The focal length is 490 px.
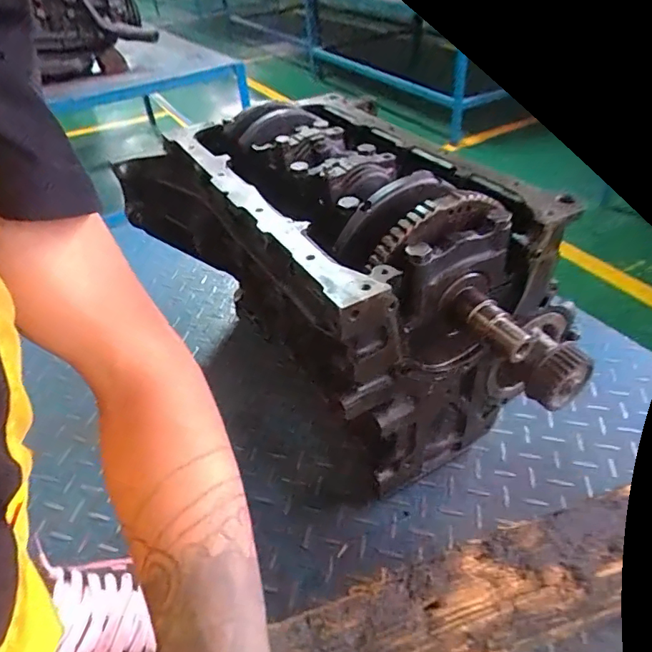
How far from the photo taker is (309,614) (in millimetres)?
360

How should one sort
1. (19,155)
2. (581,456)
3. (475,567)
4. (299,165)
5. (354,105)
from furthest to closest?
(354,105) > (581,456) > (299,165) > (475,567) > (19,155)

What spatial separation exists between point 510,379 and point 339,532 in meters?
0.233

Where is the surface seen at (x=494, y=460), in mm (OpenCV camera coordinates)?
(189, 150, 549)

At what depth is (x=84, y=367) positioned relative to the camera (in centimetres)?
28.4

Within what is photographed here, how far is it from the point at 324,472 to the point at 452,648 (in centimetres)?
22.6

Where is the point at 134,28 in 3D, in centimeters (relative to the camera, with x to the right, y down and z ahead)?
(-83.1, -129.4, 213.3)

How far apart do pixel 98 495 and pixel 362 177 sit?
0.434 meters

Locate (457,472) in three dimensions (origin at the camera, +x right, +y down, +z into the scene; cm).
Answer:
(14.5, 16.1, 54.1)

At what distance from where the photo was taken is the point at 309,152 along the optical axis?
50.4 centimetres

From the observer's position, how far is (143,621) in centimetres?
39.2

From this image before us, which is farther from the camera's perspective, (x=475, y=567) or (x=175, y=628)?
(x=475, y=567)

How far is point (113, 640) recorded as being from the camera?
1.238ft

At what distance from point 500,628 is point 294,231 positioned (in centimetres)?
33.3

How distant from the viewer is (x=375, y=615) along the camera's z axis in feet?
1.155

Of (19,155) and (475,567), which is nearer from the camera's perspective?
(19,155)

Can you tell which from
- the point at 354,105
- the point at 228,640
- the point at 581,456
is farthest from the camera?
the point at 354,105

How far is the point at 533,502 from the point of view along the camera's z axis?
50.6 centimetres

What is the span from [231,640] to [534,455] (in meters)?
0.427

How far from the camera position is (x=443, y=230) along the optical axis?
364 mm

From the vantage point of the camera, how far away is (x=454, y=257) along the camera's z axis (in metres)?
0.369

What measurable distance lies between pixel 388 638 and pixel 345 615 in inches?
1.31

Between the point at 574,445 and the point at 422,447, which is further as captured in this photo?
the point at 574,445
